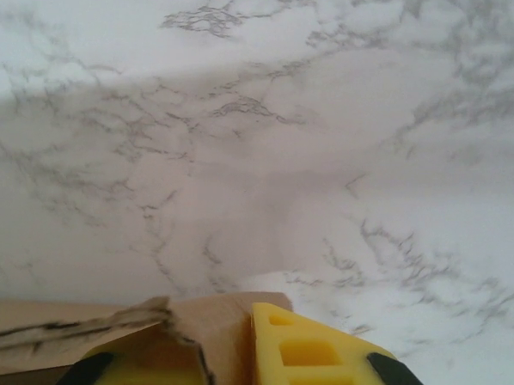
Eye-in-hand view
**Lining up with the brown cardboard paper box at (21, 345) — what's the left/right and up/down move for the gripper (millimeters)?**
Left 135 millimetres and down 101 millimetres

